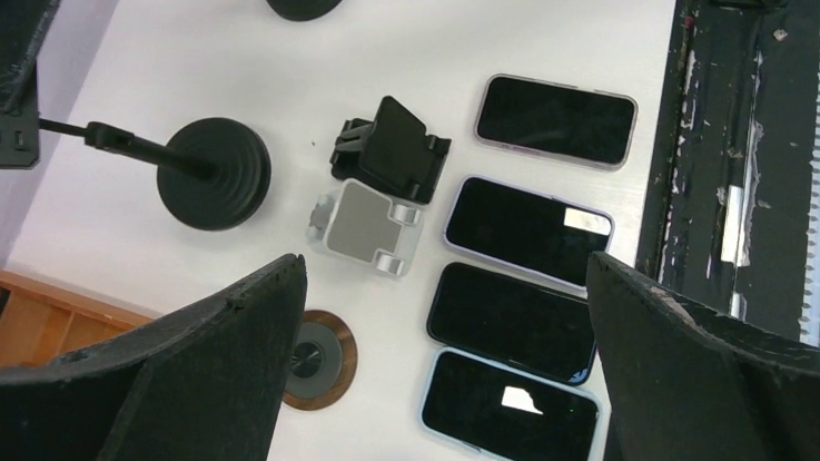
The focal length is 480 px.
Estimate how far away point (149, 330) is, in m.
0.088
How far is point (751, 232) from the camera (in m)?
0.417
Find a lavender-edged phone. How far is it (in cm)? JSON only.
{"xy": [530, 231], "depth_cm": 45.0}
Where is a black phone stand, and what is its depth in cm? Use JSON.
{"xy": [385, 155], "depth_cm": 42.6}
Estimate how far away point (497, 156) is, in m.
0.483
